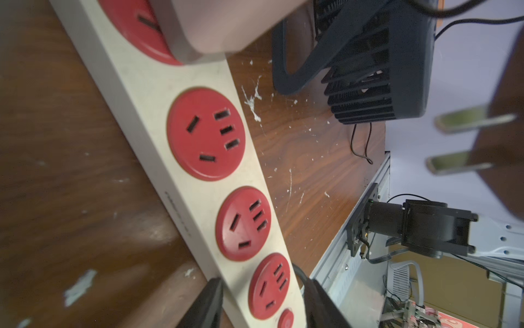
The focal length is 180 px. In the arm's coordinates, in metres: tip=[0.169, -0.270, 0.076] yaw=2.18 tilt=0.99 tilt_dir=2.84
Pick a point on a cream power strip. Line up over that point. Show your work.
Cream power strip: at (158, 94)
Going straight down, the gripper lands at: (257, 280)
Offset right in the picture: about -0.049 m
Offset up in the picture: about 0.078 m
Picture right, in the arm's axes = (cos(yaw), sin(yaw)) = (cos(2.18), sin(2.18)) = (-0.572, 0.820)
Picture up, in the arm's axes = (-sin(yaw), cos(yaw)) = (-0.820, -0.572)
Move = offset right * picture right + offset up * picture up = -0.049 * (-0.572, 0.820) + 0.078 * (-0.820, -0.572) = (-0.036, -0.085) m
Goal = tip + move = (0.169, -0.270) + (-0.036, -0.085) = (0.133, -0.355) m
Length of the move = sqrt((-0.036)^2 + (-0.085)^2) = 0.092 m
Lined up to begin with (within 0.02 m)? 0.092 >= 0.02, so no
